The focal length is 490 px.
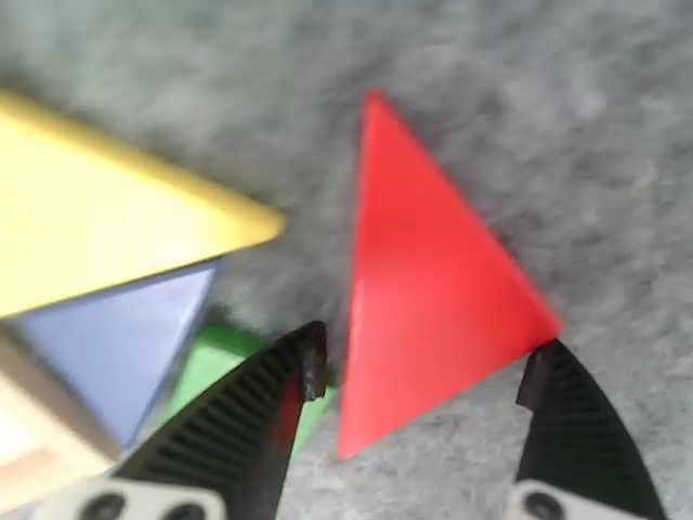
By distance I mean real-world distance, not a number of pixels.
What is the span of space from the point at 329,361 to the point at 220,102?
7.0cm

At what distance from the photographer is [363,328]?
11.8 cm

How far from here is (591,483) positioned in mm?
78

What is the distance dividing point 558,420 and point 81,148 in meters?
0.105

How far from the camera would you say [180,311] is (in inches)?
4.63

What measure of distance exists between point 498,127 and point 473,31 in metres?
0.019

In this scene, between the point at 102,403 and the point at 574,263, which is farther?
the point at 102,403

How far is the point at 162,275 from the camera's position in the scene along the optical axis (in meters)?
0.114

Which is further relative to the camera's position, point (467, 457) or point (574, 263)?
point (467, 457)

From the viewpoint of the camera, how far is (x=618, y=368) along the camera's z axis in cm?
13.1

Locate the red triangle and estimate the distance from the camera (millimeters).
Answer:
(422, 282), 112 millimeters

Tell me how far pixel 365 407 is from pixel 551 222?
6.6cm

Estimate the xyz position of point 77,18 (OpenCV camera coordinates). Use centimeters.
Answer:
(-5.1, -4.4, 8.8)

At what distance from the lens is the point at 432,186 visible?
0.101 meters

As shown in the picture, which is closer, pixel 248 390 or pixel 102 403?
pixel 248 390

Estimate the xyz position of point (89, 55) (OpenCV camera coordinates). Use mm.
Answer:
(-50, -38, 92)

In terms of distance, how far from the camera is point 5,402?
12.4 centimetres

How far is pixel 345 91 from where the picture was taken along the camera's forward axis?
0.095 meters
